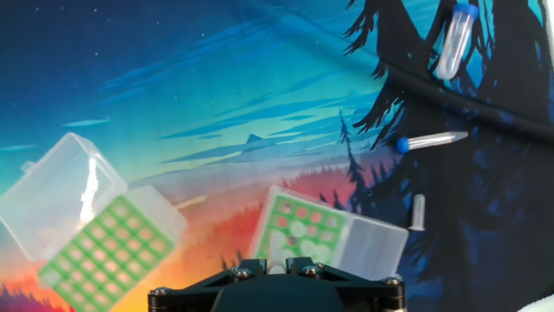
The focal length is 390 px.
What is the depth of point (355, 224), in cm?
53.2
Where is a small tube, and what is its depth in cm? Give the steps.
Pixel: (448, 69)
Edge pixels: (446, 39), (466, 45)
Apparent size = √((466 − 446)² + (45 − 39)²) = 21 px
Real size ≈ 3.0 cm
Depth = focal length × real size / apparent size = 390 × 3.0 / 21 = 55.7 cm
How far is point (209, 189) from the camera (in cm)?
56.7
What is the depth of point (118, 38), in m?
0.544
